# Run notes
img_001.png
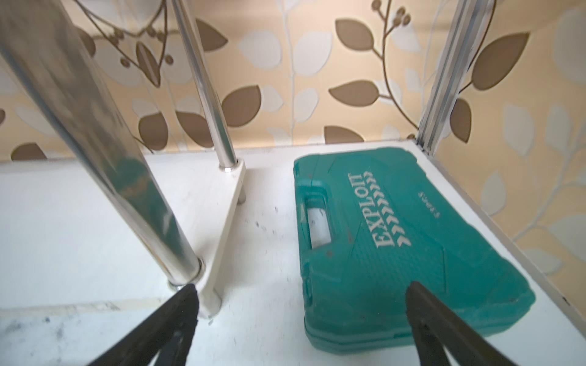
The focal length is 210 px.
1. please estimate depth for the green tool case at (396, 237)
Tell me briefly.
Close to 20.3 cm.
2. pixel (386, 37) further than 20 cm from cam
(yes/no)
yes
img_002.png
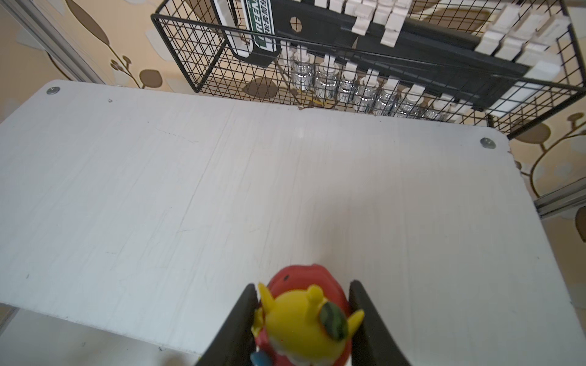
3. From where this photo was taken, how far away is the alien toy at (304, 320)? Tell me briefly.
Estimated at 6.5 cm.
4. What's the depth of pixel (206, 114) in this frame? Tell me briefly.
Somewhere near 22.2 cm.
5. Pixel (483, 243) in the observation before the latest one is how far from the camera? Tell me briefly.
Estimated at 19.3 cm.
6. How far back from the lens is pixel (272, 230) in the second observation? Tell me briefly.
Pixel (272, 230) in the second observation sits about 15.9 cm away.
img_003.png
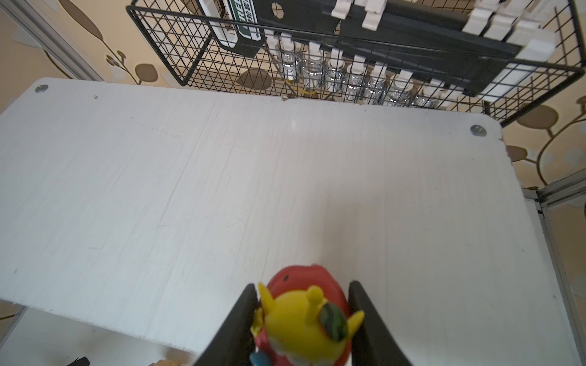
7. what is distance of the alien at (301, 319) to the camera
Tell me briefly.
Depth: 6.6 cm.
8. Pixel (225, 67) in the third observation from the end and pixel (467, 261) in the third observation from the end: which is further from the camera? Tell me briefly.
Pixel (225, 67) in the third observation from the end is further.
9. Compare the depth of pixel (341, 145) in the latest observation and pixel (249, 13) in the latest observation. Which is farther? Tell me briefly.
Pixel (249, 13) in the latest observation is deeper.
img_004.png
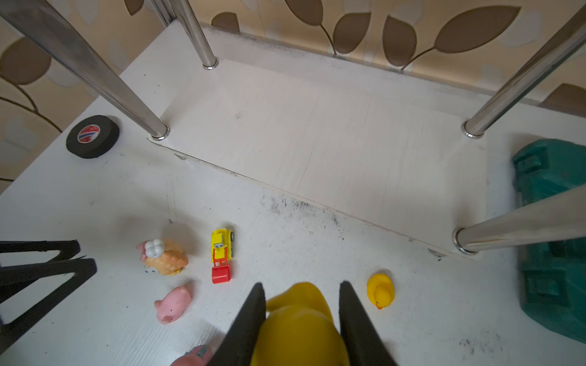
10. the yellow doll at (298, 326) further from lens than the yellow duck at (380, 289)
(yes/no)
no
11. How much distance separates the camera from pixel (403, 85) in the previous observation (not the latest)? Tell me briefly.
About 20.3 cm from the camera.
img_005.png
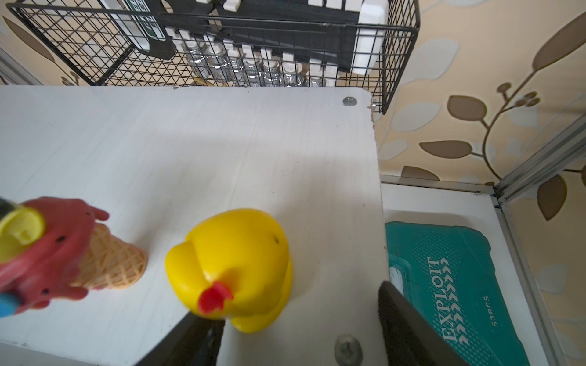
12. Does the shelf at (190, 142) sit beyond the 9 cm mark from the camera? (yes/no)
yes
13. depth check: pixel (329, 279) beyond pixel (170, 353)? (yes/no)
yes
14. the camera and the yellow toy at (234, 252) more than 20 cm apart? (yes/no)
no
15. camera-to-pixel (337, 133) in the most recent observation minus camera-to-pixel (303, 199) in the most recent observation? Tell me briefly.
Estimated 2.6 cm.
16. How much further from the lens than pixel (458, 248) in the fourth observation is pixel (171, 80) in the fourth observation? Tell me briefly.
About 25.5 cm further away.
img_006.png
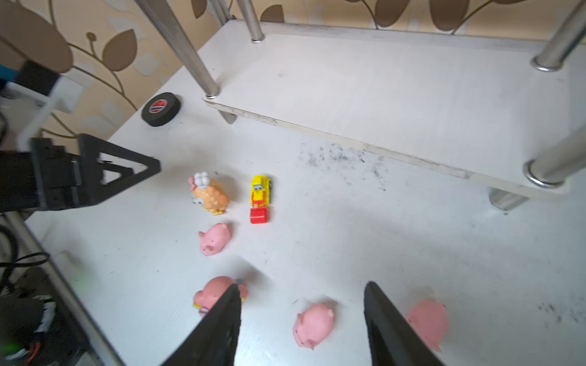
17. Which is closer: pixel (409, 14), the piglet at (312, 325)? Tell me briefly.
The piglet at (312, 325) is nearer the lens.
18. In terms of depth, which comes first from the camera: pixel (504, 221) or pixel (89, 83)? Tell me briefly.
Pixel (504, 221) sits closer.
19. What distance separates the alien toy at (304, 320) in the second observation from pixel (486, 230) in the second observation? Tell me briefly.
My estimate is 15.6 cm.
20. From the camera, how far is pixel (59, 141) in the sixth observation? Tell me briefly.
Close to 49.0 cm.
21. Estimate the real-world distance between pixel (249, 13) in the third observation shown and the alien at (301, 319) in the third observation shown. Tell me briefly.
Around 25.1 cm.
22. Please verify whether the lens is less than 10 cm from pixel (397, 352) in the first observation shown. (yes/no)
no
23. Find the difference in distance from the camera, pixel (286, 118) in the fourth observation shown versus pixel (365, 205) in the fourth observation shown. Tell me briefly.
by 6.7 cm
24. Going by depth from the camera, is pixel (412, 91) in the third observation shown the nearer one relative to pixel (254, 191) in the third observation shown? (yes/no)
no
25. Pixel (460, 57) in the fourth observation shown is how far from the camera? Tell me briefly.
I'd say 41.0 cm.
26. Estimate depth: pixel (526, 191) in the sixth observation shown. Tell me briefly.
It's 20.5 cm away.
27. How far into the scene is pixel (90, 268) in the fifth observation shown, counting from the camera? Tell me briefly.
I'd say 8.7 cm.
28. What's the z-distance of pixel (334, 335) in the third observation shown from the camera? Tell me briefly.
6.3 cm.
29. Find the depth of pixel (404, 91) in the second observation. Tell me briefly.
About 21.3 cm.
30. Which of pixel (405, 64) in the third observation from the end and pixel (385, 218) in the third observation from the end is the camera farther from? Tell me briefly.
I think pixel (405, 64) in the third observation from the end.
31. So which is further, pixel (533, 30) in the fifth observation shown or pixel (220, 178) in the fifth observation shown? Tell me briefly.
That's pixel (533, 30) in the fifth observation shown.
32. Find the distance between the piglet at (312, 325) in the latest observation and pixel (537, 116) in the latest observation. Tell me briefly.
Estimated: 33.7 cm.
